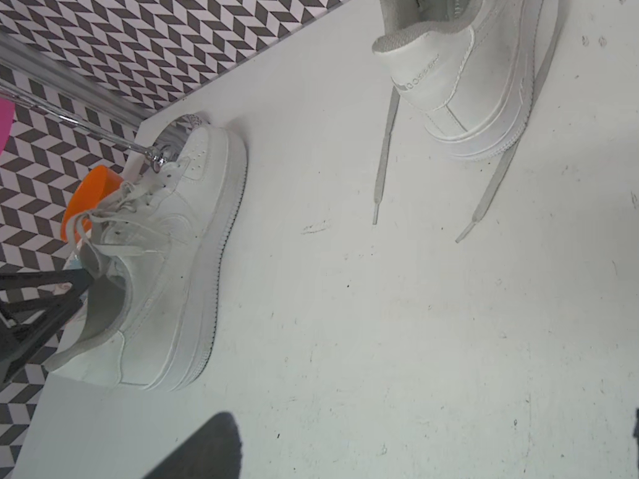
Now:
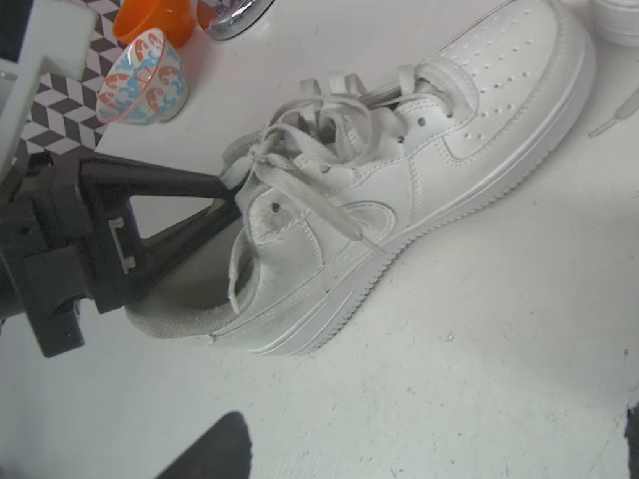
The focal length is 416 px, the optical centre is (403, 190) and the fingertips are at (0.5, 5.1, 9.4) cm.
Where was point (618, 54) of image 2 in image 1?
[465, 168]
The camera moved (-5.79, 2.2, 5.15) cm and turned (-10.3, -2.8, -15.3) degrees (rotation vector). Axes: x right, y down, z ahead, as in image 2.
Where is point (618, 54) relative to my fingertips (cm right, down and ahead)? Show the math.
Match in image 1: (465, 168)
Lens distortion: small
With the camera's turn undone = (465, 168) rotated by (10.3, 2.8, 15.3) degrees = (501, 113)
Disparity in x = 501 - 618 = -117 px
Pixels from centre = 501 - 403 = 98 px
Depth = (focal length * move right - pixels from centre * move ahead) / disparity = (416 * (-5.79) - 98 * 5.15) / (-117) = (-2408.64 - 504.7) / (-117) = -2913.34 / (-117) = 24.9 cm
Right of the camera ~ 12.8 cm
Down from the camera ~ -7.7 cm
Offset = (right, down, depth) - fingertips = (12.8, -7.7, 24.9) - (0.5, 5.1, 9.4) = (12.3, -12.8, 15.5) cm
Would the fingertips close on that exact spot? no
